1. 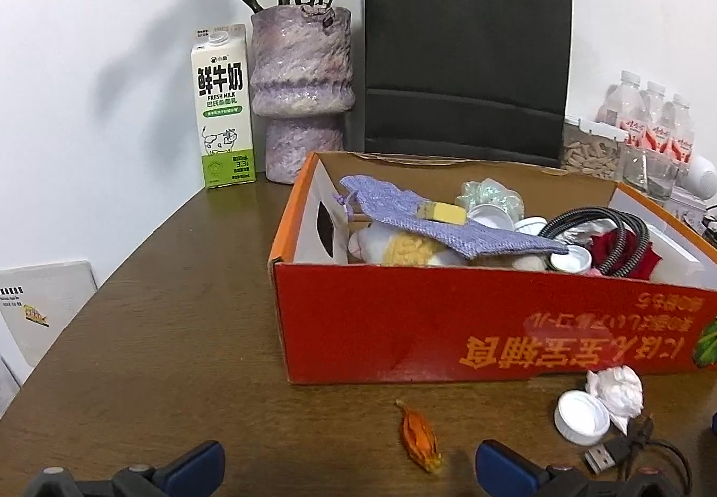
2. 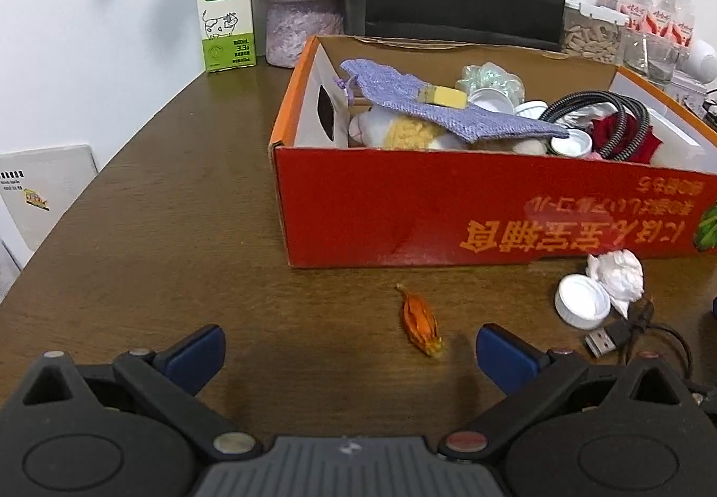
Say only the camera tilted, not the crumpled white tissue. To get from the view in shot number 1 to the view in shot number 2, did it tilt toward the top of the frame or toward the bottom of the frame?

toward the bottom of the frame

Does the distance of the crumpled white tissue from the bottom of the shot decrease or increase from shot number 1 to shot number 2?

increase

